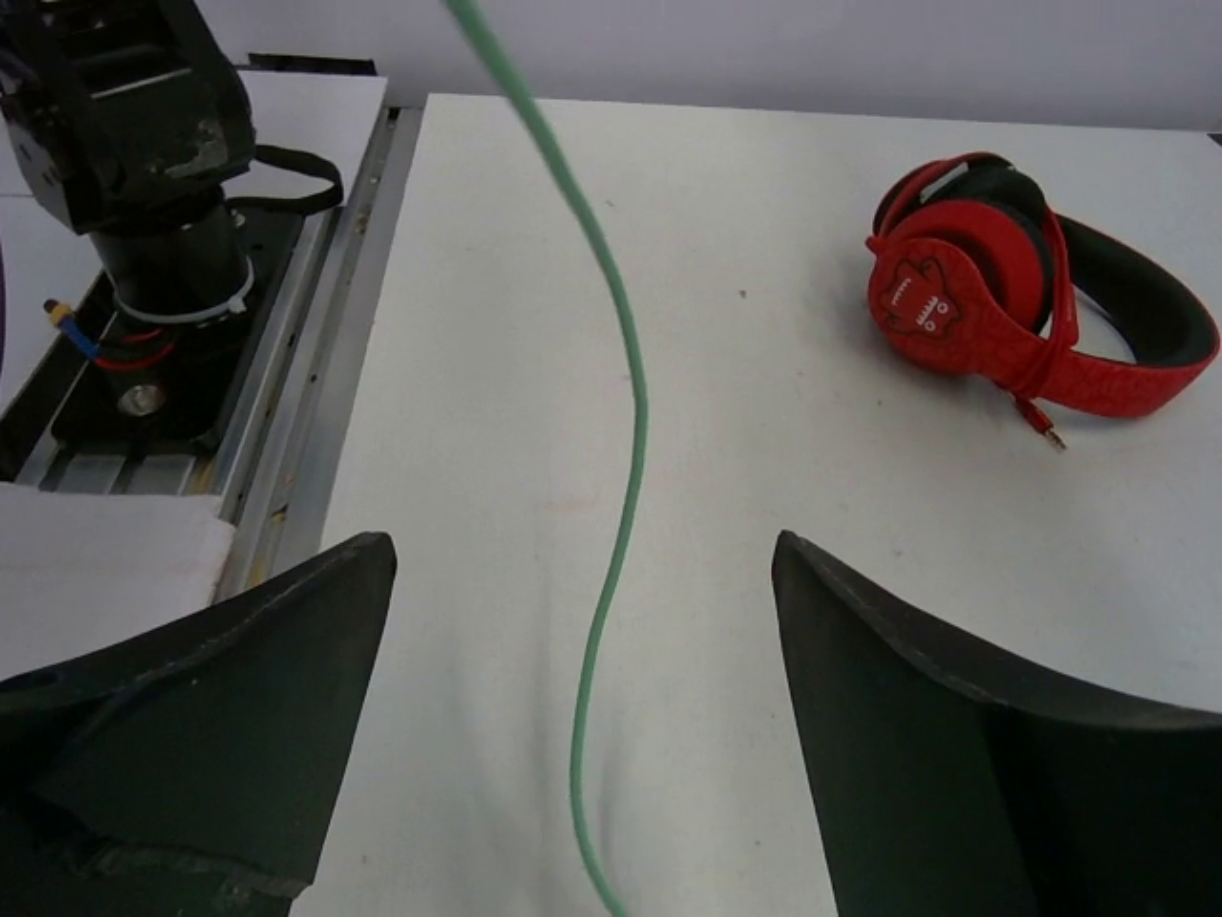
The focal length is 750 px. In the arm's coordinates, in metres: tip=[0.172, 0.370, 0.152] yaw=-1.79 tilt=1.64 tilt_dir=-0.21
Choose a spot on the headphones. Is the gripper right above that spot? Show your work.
Headphones: at (978, 266)
Going straight down, the gripper lands at: (552, 798)
Gap right in the picture: about 0.184 m
Gap up in the picture: about 0.220 m
Picture right, in the arm's axes = (cos(yaw), sin(yaw)) = (cos(-1.79), sin(-1.79)) = (-0.217, -0.976)
Picture up, in the arm's axes = (-sin(yaw), cos(yaw)) = (0.976, -0.217)
Move = gap right * picture right + gap up * picture up = 0.184 * (-0.217, -0.976) + 0.220 * (0.976, -0.217) = (0.175, -0.227) m
Goal = tip + move = (0.172, 0.370) + (0.175, -0.227) = (0.347, 0.143) m
Distance to move = sqrt(0.175^2 + (-0.227)^2) = 0.287 m
Lined up (within 0.02 m)? 0.287 >= 0.02, so no
